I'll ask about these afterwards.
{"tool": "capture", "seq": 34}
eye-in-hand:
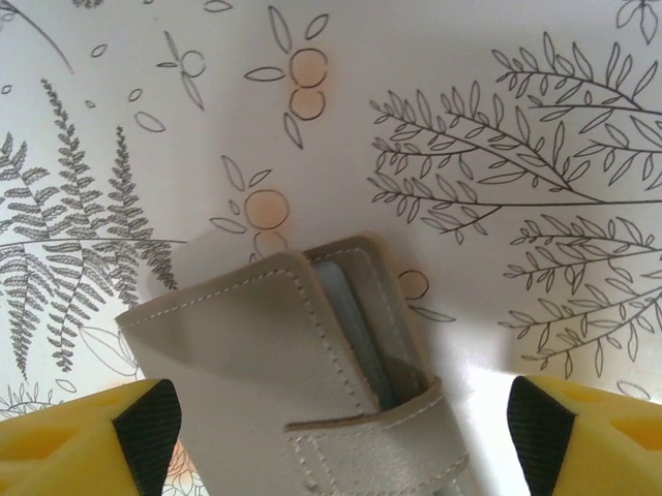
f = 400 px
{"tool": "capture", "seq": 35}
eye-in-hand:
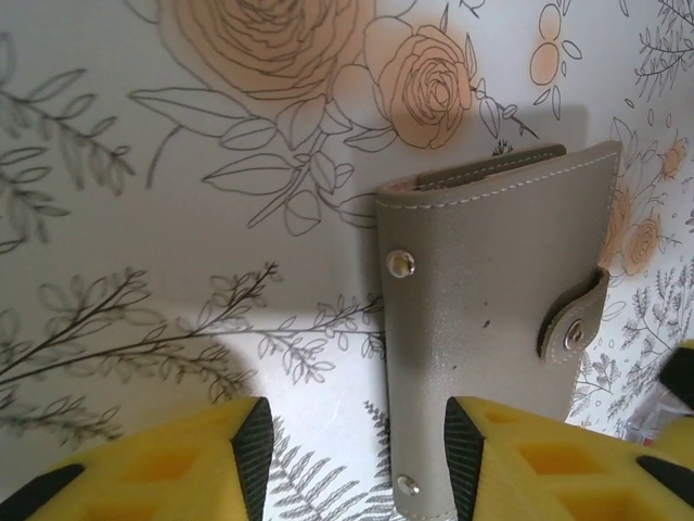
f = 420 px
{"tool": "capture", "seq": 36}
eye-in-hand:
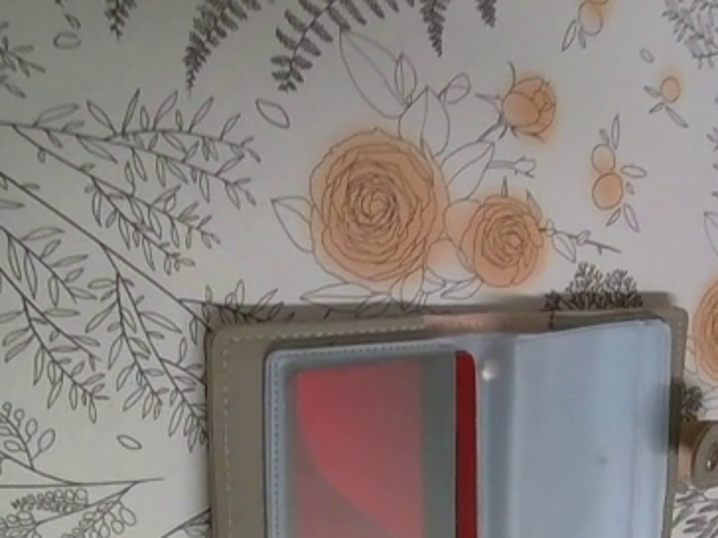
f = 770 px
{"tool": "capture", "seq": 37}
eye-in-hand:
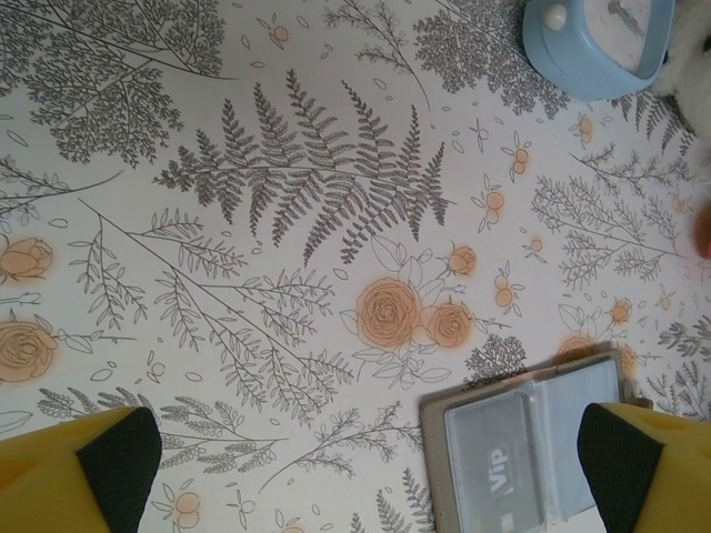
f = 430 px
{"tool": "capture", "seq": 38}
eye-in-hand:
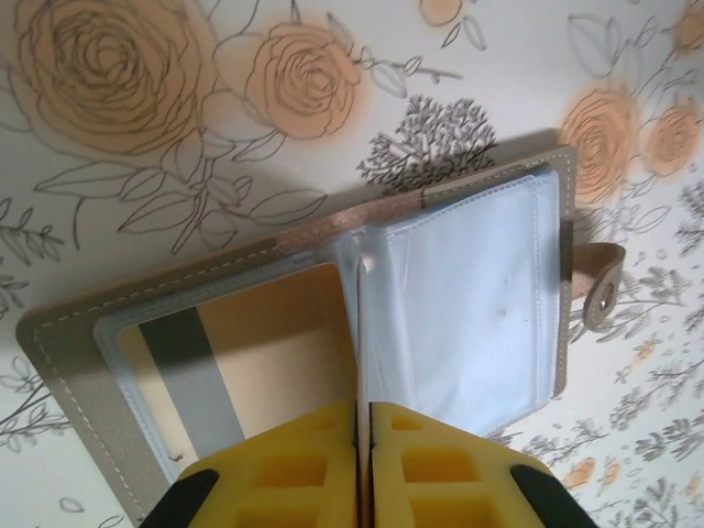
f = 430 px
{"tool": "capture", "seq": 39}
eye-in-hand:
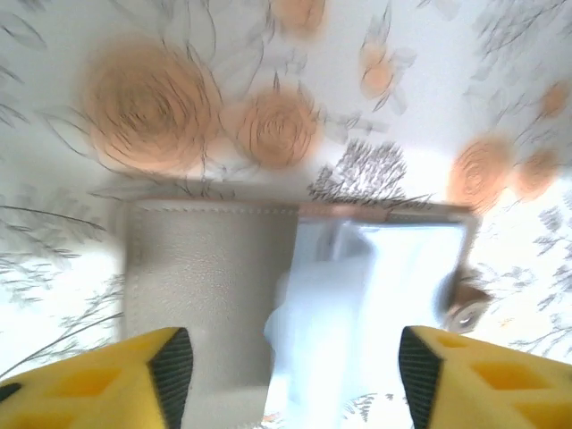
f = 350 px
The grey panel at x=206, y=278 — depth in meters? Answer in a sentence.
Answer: The distance from the camera to the grey panel at x=206, y=278 is 0.131 metres.
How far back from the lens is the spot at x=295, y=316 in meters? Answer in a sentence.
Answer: The spot at x=295, y=316 lies at roughly 0.145 metres from the camera.
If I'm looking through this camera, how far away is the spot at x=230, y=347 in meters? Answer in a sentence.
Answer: From the lens, the spot at x=230, y=347 is about 0.146 metres away.
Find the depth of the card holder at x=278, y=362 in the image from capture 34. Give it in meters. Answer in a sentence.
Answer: The camera sees the card holder at x=278, y=362 in the image from capture 34 at a depth of 0.094 metres.
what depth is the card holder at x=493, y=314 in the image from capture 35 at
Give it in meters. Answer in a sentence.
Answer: Seen from the camera, the card holder at x=493, y=314 in the image from capture 35 lies at a depth of 0.106 metres.
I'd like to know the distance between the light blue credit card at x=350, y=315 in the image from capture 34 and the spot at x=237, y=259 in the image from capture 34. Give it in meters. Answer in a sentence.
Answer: The 3D distance between the light blue credit card at x=350, y=315 in the image from capture 34 and the spot at x=237, y=259 in the image from capture 34 comes to 0.040 metres.
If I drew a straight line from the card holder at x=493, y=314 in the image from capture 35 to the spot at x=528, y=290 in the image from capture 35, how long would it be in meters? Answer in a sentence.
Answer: The Euclidean distance from the card holder at x=493, y=314 in the image from capture 35 to the spot at x=528, y=290 in the image from capture 35 measures 0.013 metres.
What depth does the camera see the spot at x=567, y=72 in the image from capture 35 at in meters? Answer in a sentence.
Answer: From where the picture was taken, the spot at x=567, y=72 in the image from capture 35 is about 0.123 metres away.
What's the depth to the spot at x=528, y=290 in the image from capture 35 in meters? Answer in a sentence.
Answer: From the lens, the spot at x=528, y=290 in the image from capture 35 is about 0.111 metres away.
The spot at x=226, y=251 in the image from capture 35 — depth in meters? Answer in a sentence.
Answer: The distance between the camera and the spot at x=226, y=251 in the image from capture 35 comes out to 0.083 metres.
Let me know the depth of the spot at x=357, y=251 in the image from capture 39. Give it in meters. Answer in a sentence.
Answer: From where the picture was taken, the spot at x=357, y=251 in the image from capture 39 is about 0.143 metres away.
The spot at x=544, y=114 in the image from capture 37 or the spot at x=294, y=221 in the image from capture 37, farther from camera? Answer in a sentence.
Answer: When the spot at x=544, y=114 in the image from capture 37 and the spot at x=294, y=221 in the image from capture 37 are compared by camera distance, the farther is the spot at x=544, y=114 in the image from capture 37.
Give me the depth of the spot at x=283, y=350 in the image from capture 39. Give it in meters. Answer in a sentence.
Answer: The spot at x=283, y=350 in the image from capture 39 lies at roughly 0.151 metres from the camera.
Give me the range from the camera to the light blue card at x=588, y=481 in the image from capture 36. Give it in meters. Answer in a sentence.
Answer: The estimated depth of the light blue card at x=588, y=481 in the image from capture 36 from the camera is 0.221 metres.
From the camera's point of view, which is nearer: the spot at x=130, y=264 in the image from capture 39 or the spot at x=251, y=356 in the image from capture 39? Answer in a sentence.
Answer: Between the spot at x=130, y=264 in the image from capture 39 and the spot at x=251, y=356 in the image from capture 39, the one more in the foreground is the spot at x=130, y=264 in the image from capture 39.
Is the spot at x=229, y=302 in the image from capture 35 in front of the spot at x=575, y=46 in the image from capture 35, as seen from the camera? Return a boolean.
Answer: True
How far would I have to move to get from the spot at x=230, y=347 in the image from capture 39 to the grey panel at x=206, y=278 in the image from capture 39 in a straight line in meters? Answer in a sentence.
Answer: The spot at x=230, y=347 in the image from capture 39 and the grey panel at x=206, y=278 in the image from capture 39 are 0.035 metres apart.
